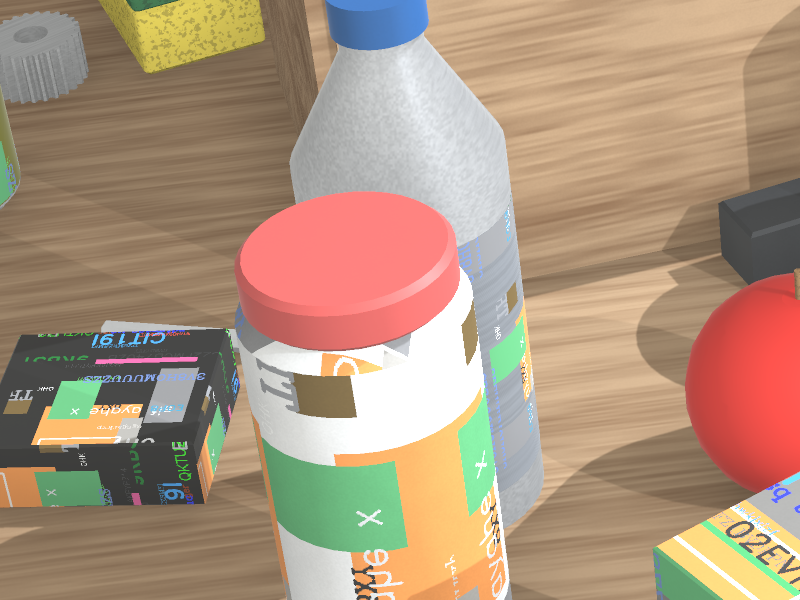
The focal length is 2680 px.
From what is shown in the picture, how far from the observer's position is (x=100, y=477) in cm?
90.2

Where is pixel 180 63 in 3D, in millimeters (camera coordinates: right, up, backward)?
(-96, 103, -1164)

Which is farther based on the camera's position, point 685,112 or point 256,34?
point 256,34

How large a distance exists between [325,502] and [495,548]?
62 mm

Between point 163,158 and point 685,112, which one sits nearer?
point 685,112

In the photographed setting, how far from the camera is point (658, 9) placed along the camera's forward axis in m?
0.944

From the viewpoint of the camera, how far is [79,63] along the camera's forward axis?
3.807ft

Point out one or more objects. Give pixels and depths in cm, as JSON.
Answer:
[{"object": "jar", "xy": [370, 402], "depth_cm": 73.6}]

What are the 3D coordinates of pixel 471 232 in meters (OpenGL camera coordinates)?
(0.022, 0.020, -0.811)

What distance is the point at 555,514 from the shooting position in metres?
0.876

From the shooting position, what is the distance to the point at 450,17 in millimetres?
931

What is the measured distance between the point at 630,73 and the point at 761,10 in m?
0.051

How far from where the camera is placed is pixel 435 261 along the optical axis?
0.736 metres

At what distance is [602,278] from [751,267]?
58 mm

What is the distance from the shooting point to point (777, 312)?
0.835 meters

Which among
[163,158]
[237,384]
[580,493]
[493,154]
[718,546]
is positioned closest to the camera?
[718,546]

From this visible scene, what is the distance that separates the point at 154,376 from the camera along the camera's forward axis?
92.3 cm

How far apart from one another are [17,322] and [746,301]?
304mm
